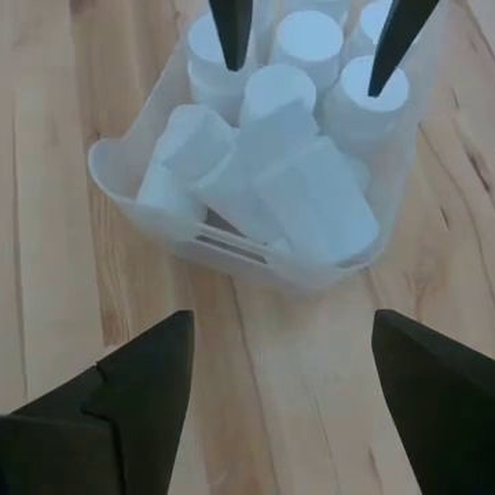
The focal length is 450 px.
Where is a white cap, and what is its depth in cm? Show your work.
Pixel: (278, 84)
Endpoints: (244, 98), (312, 83)
Size in the image = √((312 − 244)² + (98 − 83)²) = 70 px
True size ≈ 3.6 cm
Depth = focal length × true size / size in the image = 450 × 3.6 / 70 = 23.1 cm
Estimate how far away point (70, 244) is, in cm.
27.0
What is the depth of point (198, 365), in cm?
24.8
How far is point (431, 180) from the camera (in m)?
0.293
